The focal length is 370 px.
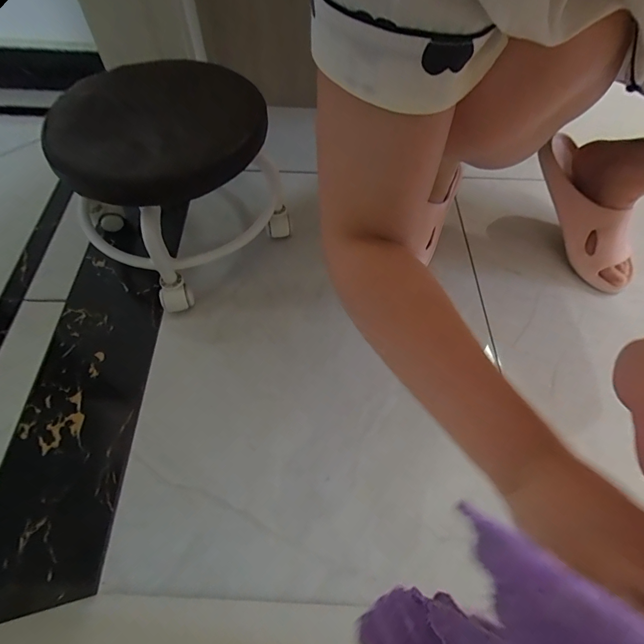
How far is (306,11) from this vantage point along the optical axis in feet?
2.199

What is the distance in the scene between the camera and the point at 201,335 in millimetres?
517

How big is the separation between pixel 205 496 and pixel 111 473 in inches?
4.54

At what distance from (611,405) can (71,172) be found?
30.02 inches

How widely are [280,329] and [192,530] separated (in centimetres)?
26.9

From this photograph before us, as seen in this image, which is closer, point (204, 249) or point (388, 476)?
point (388, 476)

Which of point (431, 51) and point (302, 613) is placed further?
point (302, 613)

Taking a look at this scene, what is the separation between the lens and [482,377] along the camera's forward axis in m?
0.263

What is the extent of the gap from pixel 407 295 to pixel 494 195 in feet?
1.755

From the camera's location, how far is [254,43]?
692 millimetres

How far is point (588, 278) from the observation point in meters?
0.581

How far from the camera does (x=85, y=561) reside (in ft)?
1.284

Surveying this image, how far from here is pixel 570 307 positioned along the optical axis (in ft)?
1.846

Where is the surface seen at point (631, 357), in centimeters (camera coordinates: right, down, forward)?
(16.4, 1.9, 19.6)

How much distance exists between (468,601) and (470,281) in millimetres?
420

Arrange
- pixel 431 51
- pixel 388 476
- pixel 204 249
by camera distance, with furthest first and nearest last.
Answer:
pixel 204 249 > pixel 388 476 > pixel 431 51

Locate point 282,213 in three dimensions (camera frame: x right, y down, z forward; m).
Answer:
(-0.063, -0.174, 0.596)

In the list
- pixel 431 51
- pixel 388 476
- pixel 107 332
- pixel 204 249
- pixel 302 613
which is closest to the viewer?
pixel 431 51

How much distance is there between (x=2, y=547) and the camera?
384mm

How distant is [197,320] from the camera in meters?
0.525

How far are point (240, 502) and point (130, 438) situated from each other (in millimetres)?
157

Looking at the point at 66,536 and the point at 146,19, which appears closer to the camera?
the point at 66,536

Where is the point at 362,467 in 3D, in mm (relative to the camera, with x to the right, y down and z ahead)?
(49, 176, 447)
